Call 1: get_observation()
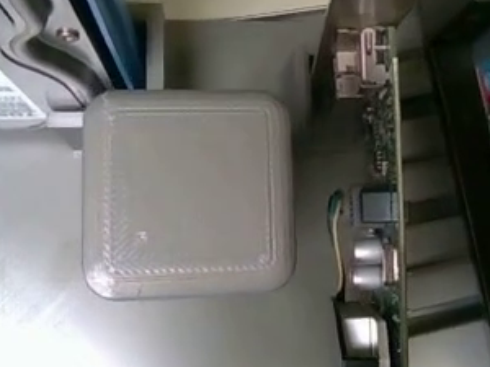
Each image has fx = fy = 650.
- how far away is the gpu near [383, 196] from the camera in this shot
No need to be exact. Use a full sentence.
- Relative to the camera, the gpu near [383, 196] sits at a depth of 0.14 meters.
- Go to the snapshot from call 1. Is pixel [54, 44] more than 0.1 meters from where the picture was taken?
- yes
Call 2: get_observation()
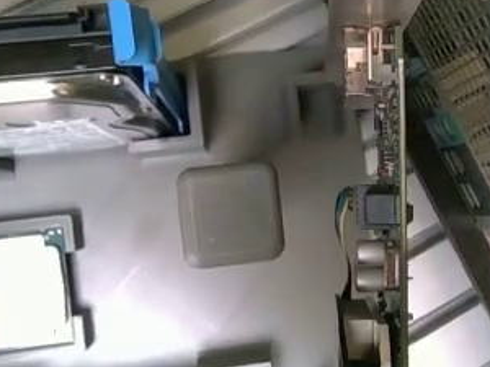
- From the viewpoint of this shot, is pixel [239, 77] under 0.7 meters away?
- yes
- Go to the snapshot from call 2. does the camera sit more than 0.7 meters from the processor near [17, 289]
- no
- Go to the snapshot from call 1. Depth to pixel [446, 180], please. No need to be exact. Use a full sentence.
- The image puts pixel [446, 180] at a depth of 0.23 meters.
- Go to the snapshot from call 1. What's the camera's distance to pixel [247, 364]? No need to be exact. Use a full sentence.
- The camera is separated from pixel [247, 364] by 0.22 meters.
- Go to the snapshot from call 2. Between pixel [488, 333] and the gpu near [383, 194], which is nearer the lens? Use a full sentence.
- Measured from the camera, the closer of the gpu near [383, 194] and pixel [488, 333] is the gpu near [383, 194].
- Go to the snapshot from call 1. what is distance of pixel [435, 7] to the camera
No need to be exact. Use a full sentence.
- The camera sees pixel [435, 7] at a depth of 0.22 meters.
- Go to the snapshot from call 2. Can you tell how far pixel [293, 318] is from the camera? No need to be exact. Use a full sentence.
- The distance from the camera to pixel [293, 318] comes out to 0.32 meters.
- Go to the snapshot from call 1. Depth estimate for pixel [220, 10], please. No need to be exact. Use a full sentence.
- In camera coordinates, pixel [220, 10] has a depth of 0.24 meters.
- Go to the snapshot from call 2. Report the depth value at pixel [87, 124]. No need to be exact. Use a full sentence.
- From the look of it, pixel [87, 124] is 0.23 meters from the camera.
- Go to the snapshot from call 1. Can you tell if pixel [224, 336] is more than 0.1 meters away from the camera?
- yes
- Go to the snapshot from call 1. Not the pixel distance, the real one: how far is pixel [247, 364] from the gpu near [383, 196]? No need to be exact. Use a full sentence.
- The distance separating pixel [247, 364] and the gpu near [383, 196] is roughly 0.11 meters.
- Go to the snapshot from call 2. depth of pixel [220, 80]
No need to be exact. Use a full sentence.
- The camera sees pixel [220, 80] at a depth of 0.33 meters.
